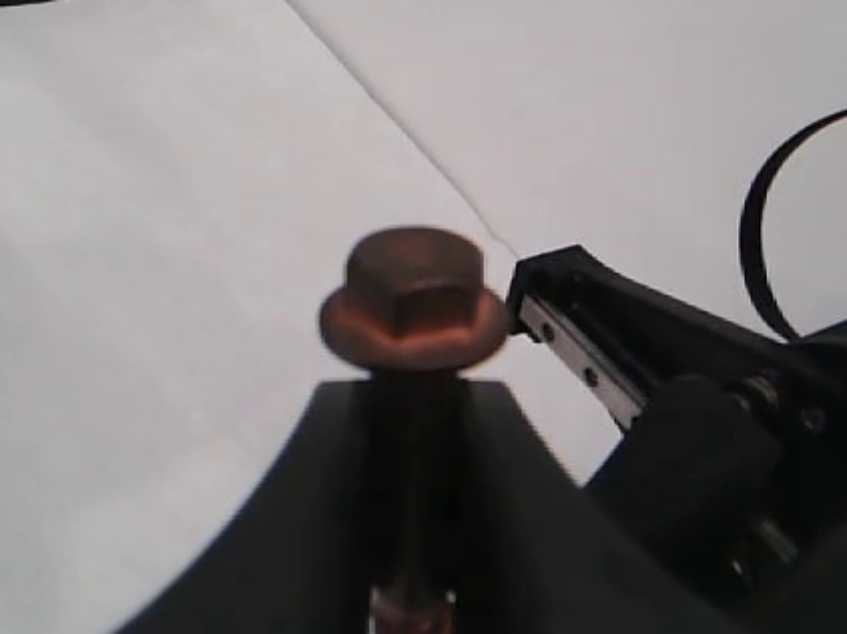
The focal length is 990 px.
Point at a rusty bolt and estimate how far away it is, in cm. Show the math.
Location: (426, 281)
Endpoints: (414, 227), (414, 370)
Span in pixels = 370 - 227 = 143 px
Actual span ~ 1.5 cm
Depth = focal length * actual span / span in pixels = 990 * 1.5 / 143 = 10.4 cm
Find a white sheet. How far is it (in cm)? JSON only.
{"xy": [57, 231], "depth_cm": 55.5}
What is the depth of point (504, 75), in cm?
78.5
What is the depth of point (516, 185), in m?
0.812
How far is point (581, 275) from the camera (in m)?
0.235
